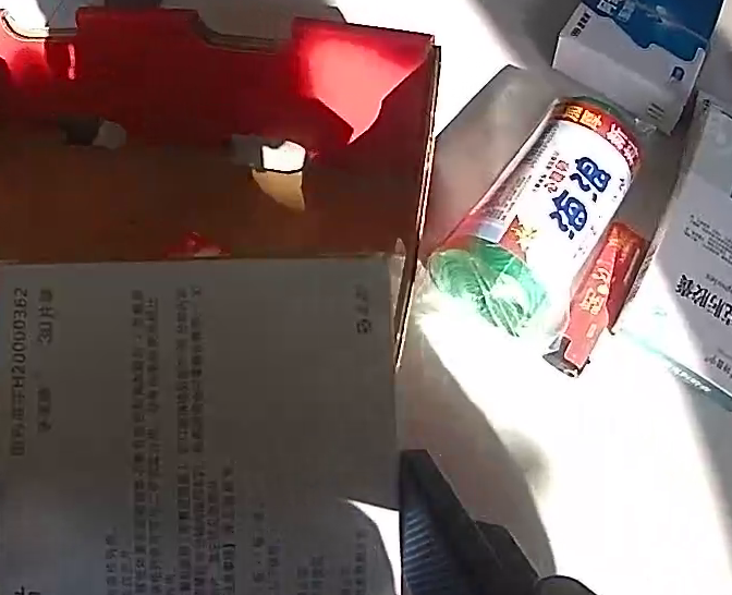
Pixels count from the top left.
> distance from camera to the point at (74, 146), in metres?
About 0.326 m.
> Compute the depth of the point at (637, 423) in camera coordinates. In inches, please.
About 10.4 in.
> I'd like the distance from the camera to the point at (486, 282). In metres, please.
About 0.258 m.
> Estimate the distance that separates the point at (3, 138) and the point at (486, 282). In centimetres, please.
About 26.7 cm.
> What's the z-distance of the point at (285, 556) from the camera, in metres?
About 0.112 m.
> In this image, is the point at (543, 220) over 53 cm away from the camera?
No.
